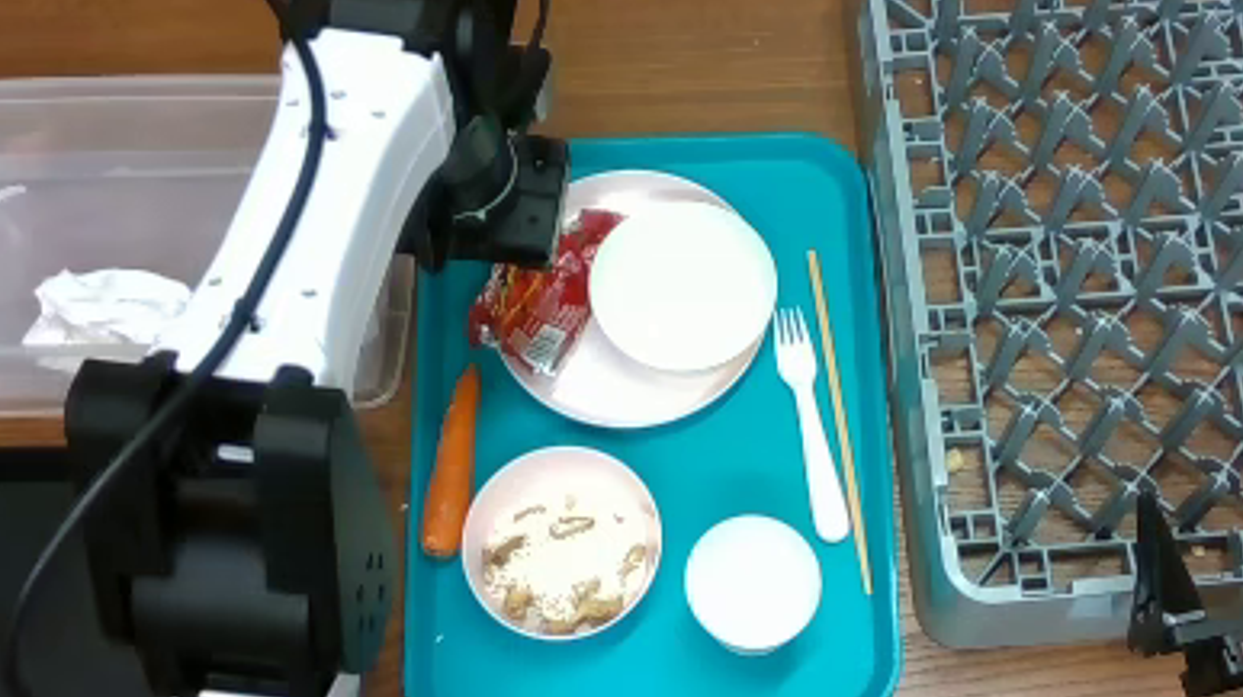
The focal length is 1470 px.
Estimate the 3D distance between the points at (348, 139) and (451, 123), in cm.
7.0
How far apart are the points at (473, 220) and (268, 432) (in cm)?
30.6
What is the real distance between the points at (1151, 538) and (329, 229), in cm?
41.6
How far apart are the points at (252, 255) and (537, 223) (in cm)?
26.6
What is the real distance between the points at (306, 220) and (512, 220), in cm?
24.9
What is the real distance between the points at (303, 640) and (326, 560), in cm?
3.9
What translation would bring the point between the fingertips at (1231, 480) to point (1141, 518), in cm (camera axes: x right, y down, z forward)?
-4.8, 1.9, -0.9
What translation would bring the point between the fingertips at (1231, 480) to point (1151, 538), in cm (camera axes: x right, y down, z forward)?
-4.8, 2.7, -2.7
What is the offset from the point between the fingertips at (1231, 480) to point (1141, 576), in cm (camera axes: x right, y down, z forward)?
-4.8, 4.8, -0.6
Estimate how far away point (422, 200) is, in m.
0.76
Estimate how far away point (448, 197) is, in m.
0.74
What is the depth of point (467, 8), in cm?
62.9
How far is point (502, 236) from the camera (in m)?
0.78
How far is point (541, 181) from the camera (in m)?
0.79
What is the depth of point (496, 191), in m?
0.76
